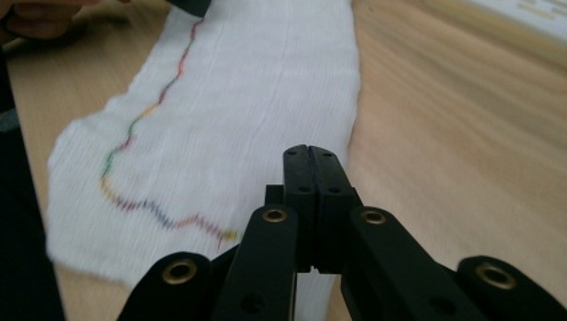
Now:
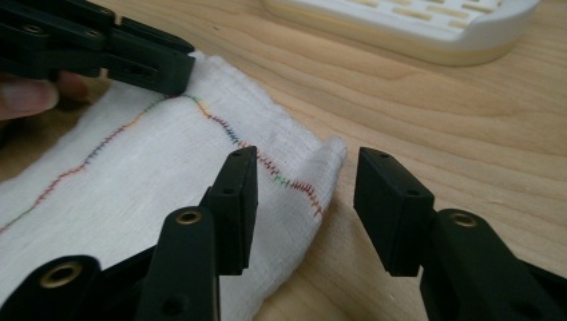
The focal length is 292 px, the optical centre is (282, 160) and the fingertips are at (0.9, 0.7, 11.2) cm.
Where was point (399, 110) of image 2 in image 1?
[561, 123]
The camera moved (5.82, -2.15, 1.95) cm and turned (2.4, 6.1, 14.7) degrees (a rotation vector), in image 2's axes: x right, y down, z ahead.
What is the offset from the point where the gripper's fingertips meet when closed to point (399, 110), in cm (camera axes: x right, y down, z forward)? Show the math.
Match in image 1: (561, 123)
Lens distortion: small
Without the rotation = (561, 123) rotated by (-2.4, -6.1, -14.7) degrees = (490, 79)
Parallax in x = 490 - 399 = 91 px
Pixels from centre = 490 - 282 = 208 px
Depth = (focal length · move right - pixels from centre · move ahead) / parallax = (292 · 5.82 - 208 · 1.95) / 91 = (1699.44 - 405.6) / 91 = 1293.84 / 91 = 14.2 cm
Right of the camera = (x - centre x) · depth / focal length = (399 - 282) · 14.2 / 292 = 5.7 cm
Down from the camera = (y - centre y) · depth / focal length = (110 - 160) · 14.2 / 292 = -2.4 cm
Offset = (right, down, depth) - fingertips = (5.7, -2.4, 14.2) - (0.9, 0.7, 11.2) = (4.8, -3.1, 3.0) cm
Between the fingers? no
